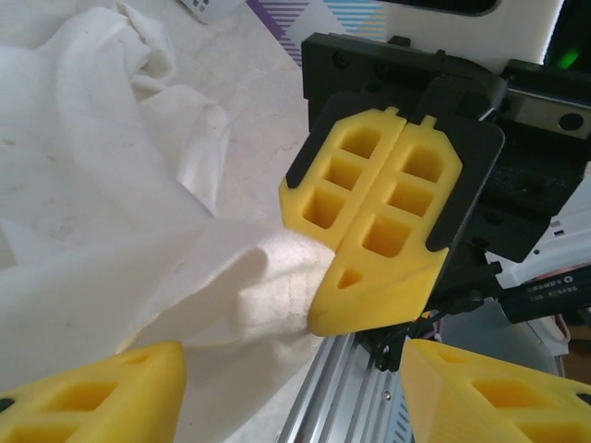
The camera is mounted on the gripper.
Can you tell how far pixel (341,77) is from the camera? About 0.131m
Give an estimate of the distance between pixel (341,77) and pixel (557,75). About 0.066m
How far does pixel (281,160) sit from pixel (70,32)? About 0.257m
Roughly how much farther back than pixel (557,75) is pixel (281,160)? About 0.367m
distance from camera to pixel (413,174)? About 0.108m
